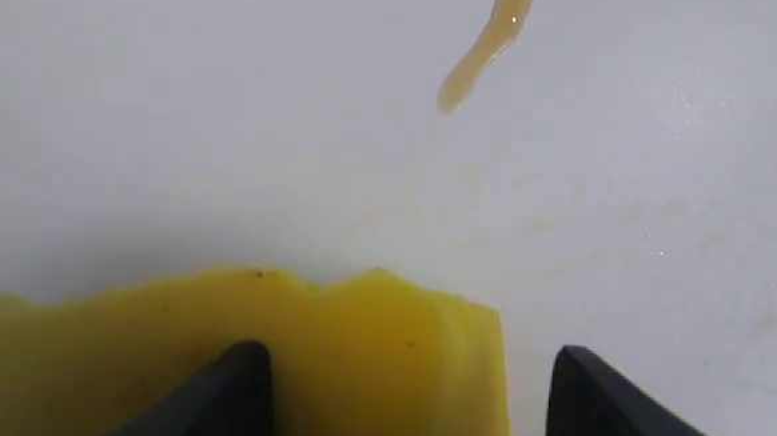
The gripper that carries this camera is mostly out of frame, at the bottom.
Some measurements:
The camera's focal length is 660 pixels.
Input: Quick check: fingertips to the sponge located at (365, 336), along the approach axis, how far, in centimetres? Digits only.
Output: 0.6
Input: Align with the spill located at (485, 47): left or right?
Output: right
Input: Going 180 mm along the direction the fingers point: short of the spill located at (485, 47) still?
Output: no
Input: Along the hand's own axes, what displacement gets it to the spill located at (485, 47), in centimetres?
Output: 2.3 right; 6.0 up; 9.6 forward
